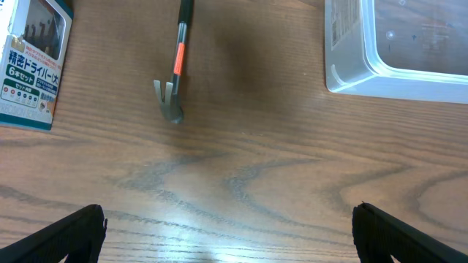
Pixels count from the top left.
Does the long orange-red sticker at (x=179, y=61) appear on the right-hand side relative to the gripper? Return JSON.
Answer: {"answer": false}
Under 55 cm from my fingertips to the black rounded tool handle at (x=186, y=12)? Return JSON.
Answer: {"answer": true}
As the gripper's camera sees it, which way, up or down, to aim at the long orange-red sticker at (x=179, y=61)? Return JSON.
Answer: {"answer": "up"}
